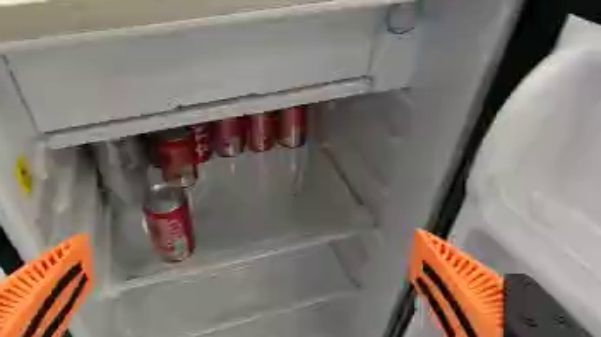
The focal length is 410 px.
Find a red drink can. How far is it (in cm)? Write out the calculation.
Location: (170, 223)
Opposite edges: (161, 183), (177, 260)
Span in pixels = √((177 − 161)² + (260 − 183)²) = 79 px
True span ≈ 10.7 cm
Distance = focal length × true span / span in pixels = 410 × 10.7 / 79 = 55.5 cm
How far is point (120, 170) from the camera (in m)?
0.581
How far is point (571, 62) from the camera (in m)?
0.261
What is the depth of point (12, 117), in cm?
32.8
